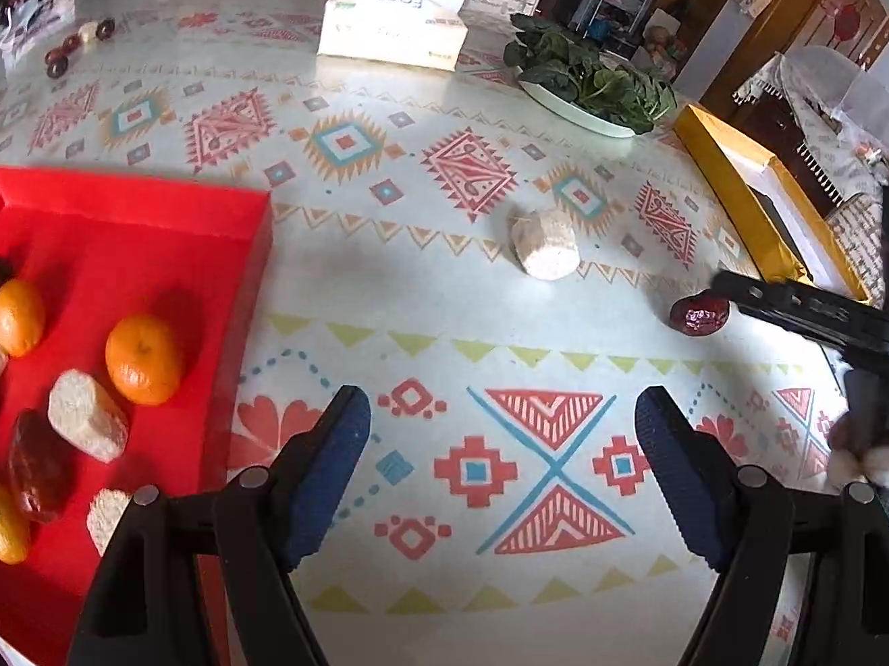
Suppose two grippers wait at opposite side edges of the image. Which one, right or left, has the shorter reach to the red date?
right
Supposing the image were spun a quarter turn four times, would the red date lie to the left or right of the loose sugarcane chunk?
right
